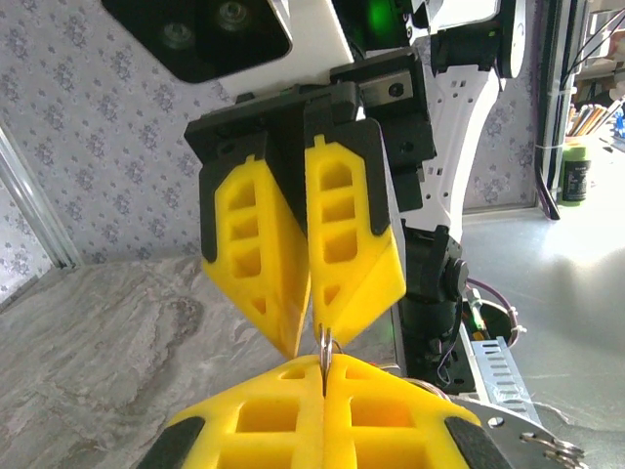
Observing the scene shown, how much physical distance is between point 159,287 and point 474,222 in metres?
0.582

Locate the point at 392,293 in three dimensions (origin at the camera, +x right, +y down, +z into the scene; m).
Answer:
(0.023, 0.018, 0.120)

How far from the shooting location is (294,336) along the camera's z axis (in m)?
0.121

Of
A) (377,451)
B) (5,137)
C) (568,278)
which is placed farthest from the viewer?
(5,137)

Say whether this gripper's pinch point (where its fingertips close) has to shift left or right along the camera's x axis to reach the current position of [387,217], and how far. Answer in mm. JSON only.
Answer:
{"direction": "right", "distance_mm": 19}

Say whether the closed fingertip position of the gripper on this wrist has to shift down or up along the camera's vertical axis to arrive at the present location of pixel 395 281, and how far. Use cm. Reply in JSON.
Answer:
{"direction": "up", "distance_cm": 2.1}

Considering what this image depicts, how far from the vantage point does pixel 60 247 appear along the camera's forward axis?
86.6 centimetres

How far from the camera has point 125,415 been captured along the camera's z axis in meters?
0.452

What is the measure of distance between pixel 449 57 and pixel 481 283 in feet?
1.007

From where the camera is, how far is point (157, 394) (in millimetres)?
473

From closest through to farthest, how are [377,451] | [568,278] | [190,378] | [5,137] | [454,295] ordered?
1. [377,451]
2. [454,295]
3. [190,378]
4. [568,278]
5. [5,137]

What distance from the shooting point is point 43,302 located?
70.5 cm

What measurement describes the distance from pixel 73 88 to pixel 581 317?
895 millimetres

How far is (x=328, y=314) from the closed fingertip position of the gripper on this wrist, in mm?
19

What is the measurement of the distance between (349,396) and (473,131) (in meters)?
0.386

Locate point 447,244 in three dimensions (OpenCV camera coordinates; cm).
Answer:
(13.4, 1.0, 39.2)

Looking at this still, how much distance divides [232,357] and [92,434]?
0.581ft

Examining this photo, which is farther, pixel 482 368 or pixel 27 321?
pixel 27 321

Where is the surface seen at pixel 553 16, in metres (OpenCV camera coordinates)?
(0.348, -0.324, 0.559)

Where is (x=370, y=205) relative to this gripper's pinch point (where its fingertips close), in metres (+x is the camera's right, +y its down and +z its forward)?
(0.014, -0.044, 0.020)

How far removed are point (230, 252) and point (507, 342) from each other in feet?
1.438

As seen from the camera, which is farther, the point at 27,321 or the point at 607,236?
the point at 27,321

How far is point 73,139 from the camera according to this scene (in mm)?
754

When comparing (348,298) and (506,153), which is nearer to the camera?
(348,298)

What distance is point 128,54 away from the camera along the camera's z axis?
0.667 metres

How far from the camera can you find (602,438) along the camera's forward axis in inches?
13.52

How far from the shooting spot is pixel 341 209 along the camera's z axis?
11.9 centimetres
